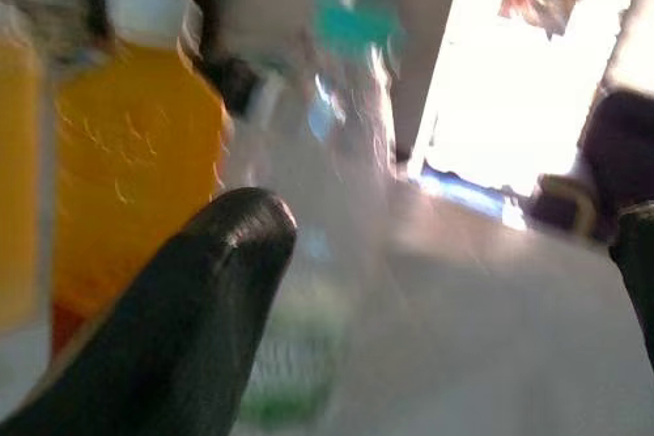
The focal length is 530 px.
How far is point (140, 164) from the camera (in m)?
0.19
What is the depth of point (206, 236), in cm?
7.5
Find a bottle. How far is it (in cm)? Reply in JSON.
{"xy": [139, 118], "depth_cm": 18.6}
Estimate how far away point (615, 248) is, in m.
0.10
